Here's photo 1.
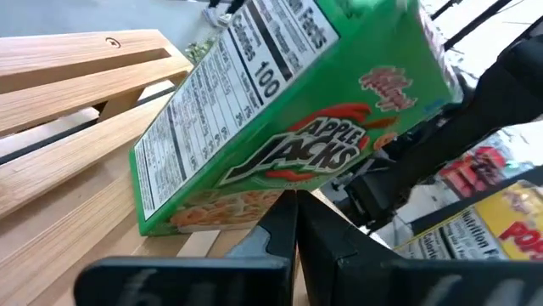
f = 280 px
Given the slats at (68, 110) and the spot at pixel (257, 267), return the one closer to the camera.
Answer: spot at pixel (257, 267)
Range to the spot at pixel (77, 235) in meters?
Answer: 0.09
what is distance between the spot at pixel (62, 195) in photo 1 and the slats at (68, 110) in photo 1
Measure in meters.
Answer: 0.04
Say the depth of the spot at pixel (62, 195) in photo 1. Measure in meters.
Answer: 0.10
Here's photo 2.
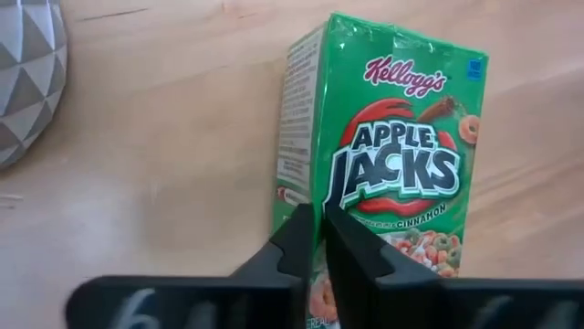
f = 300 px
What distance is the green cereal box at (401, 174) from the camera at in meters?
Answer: 0.11
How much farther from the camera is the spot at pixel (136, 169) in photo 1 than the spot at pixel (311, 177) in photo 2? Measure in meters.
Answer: 0.02
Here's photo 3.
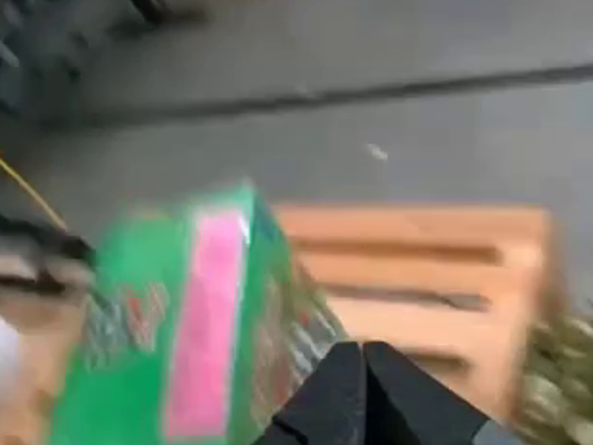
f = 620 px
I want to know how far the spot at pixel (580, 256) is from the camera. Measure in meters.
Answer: 1.39
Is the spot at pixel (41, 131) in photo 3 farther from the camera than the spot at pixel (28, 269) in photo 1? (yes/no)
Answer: yes
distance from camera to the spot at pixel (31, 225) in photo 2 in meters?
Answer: 0.12
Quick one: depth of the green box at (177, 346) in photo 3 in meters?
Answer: 0.12
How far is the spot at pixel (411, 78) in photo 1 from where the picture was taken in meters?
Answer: 0.09
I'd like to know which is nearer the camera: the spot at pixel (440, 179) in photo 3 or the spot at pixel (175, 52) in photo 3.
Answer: spot at pixel (440, 179) in photo 3
